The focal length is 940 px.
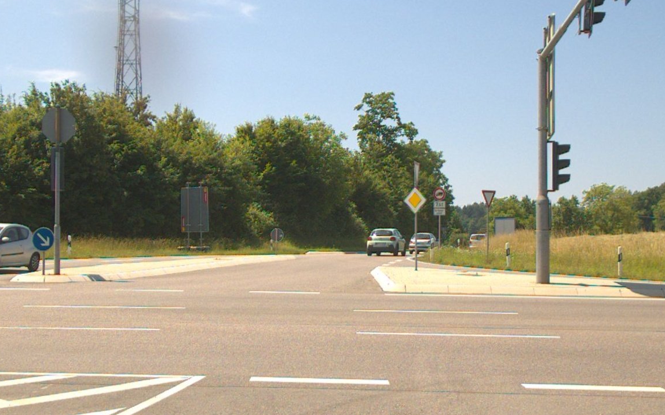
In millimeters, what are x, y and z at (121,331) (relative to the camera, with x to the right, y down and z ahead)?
(-3132, 1762, 13739)

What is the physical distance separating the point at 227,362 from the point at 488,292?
39.5ft

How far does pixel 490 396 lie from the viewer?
30.1 ft

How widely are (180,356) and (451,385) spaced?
3550 millimetres

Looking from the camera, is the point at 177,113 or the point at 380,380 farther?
the point at 177,113

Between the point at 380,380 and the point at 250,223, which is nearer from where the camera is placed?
the point at 380,380

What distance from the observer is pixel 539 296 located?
69.9 feet

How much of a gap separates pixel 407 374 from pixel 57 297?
36.1ft

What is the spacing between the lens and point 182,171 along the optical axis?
64882mm

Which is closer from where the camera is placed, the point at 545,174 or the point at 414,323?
the point at 414,323

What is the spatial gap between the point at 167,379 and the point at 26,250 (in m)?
21.3

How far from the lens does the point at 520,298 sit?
20.5 meters

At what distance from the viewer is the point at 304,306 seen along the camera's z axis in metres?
18.0

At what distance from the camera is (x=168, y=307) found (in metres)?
17.4

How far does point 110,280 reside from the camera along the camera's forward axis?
2532cm

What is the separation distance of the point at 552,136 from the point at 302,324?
11011 mm

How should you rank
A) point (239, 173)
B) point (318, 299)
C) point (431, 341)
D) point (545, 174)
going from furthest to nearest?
point (239, 173), point (545, 174), point (318, 299), point (431, 341)

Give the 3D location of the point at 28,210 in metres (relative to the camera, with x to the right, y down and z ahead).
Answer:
(-18.54, 0.15, 56.70)

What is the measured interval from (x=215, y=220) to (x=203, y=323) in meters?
57.3

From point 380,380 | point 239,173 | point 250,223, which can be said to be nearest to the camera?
point 380,380

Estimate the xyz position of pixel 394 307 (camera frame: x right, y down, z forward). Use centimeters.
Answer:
(118, 183, 1789)

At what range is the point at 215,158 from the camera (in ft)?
233

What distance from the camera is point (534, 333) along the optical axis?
1431 cm
